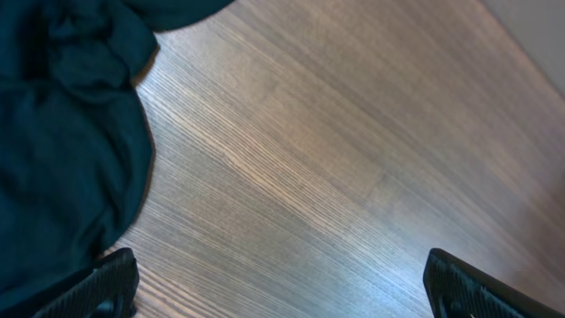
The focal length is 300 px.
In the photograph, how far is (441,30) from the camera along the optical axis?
38.3cm

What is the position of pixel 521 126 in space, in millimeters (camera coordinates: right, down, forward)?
(349, -47, 428)

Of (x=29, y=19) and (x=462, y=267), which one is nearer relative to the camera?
(x=462, y=267)

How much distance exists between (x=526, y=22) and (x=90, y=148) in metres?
0.53

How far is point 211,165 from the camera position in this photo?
0.29 m

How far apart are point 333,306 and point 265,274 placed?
9.2cm

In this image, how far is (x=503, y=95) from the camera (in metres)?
0.42

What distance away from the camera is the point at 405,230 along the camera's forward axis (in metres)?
0.36

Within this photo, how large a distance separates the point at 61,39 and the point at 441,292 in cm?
29.8

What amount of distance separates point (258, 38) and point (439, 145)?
0.26 m

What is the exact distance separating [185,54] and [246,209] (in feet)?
0.54

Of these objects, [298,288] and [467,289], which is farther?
[298,288]

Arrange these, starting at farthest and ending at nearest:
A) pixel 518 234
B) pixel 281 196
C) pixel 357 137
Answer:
pixel 518 234
pixel 357 137
pixel 281 196

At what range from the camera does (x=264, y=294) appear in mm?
308

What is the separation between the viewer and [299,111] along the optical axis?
32.2 centimetres

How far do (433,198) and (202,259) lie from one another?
0.29 meters

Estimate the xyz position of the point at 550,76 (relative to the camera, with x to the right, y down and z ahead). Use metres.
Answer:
(0.399, -0.123, 0.435)

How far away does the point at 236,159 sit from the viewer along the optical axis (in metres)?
0.30

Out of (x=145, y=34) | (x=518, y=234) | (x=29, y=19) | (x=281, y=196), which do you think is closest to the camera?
(x=29, y=19)

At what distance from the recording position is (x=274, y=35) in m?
0.31

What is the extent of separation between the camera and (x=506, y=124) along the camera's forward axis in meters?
0.42

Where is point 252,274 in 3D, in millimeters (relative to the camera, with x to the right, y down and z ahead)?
(-31, 118, 305)
